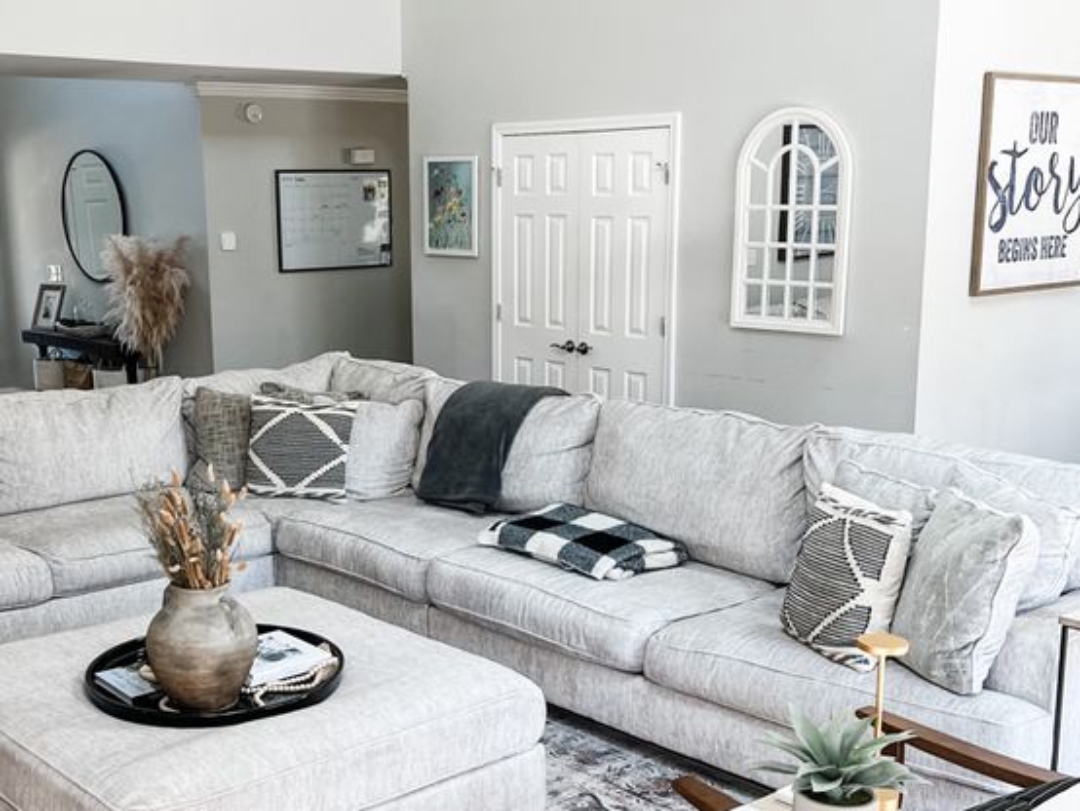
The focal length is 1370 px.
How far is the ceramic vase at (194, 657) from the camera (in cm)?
309.6
